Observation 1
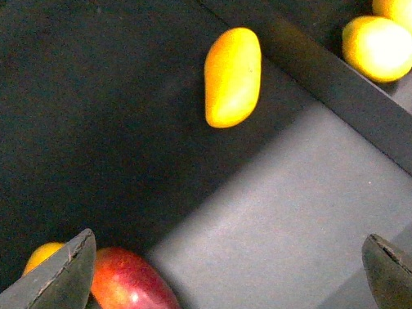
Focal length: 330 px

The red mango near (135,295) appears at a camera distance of 29.1 cm.
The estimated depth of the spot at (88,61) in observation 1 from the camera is 47.6 cm.
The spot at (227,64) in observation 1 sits 38.6 cm from the camera.
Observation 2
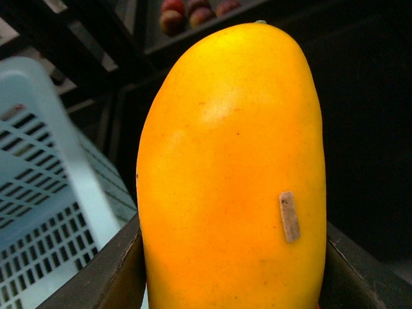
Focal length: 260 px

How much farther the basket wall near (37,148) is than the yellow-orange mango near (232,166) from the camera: 22.5 cm.
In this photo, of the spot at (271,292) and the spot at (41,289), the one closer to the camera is the spot at (271,292).
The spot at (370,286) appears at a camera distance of 6.1 cm.
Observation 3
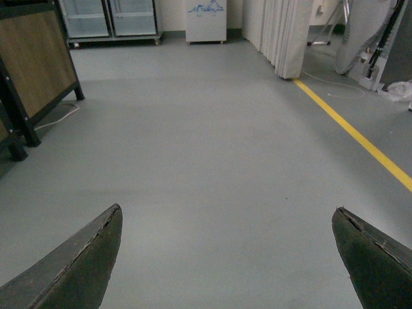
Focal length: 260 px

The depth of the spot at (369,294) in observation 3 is 8.0 cm.
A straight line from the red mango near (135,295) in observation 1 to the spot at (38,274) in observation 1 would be 23.9 cm long.
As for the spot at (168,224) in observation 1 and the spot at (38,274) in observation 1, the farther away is the spot at (168,224) in observation 1.
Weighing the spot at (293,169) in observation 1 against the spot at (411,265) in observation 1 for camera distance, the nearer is the spot at (411,265) in observation 1.
